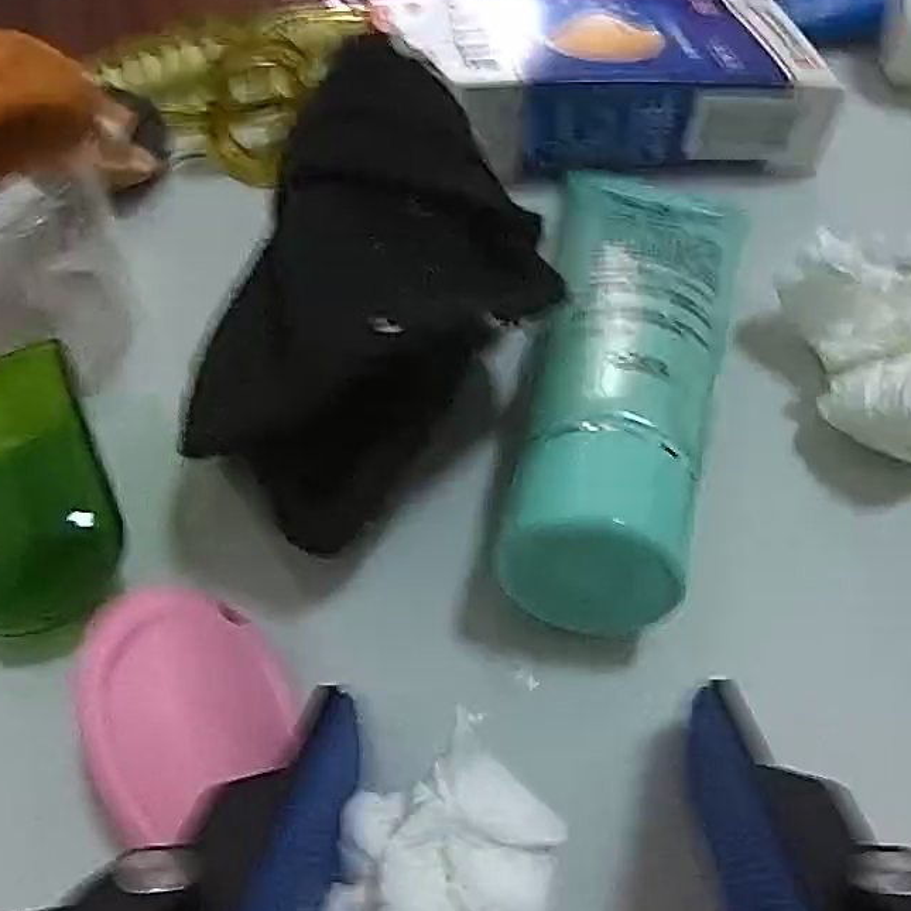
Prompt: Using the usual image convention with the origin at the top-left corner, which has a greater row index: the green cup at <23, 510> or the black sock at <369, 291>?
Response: the green cup

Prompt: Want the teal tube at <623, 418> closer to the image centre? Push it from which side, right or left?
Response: right

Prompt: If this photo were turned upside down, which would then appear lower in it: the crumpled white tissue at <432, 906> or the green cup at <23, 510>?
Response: the green cup

